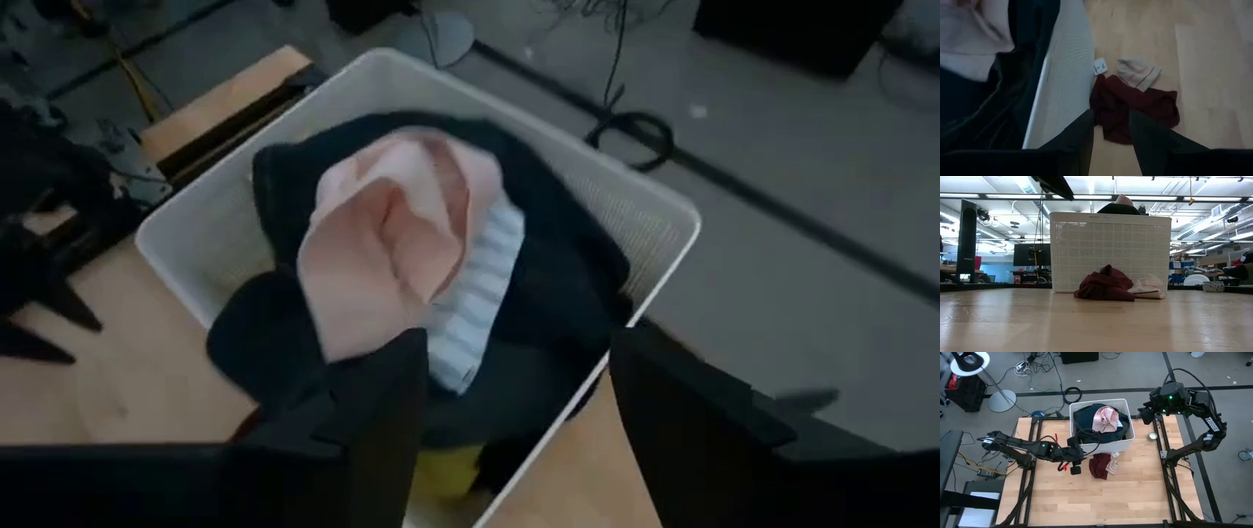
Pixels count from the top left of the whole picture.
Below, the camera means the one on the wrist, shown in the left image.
> Horizontal alignment with the bin at <646, 220> requires moving which way, left or right?
I'd say right.
> What distance along the pointing axis separates the jaws from the bin at <646, 220>?
28.9 centimeters from the fingertips.
